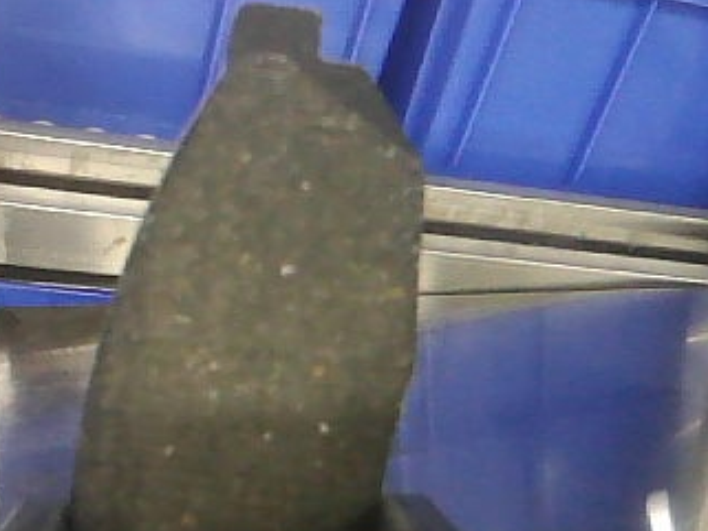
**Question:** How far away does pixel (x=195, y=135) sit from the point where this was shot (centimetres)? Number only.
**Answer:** 11.4

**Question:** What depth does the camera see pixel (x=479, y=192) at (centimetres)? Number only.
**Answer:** 76.3

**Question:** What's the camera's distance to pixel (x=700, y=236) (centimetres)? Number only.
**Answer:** 83.8

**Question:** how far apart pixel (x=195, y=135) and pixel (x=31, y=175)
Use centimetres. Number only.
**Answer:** 57.3

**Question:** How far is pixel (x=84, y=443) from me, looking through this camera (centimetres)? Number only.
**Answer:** 11.2

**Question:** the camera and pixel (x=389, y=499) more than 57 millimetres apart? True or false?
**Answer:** True.

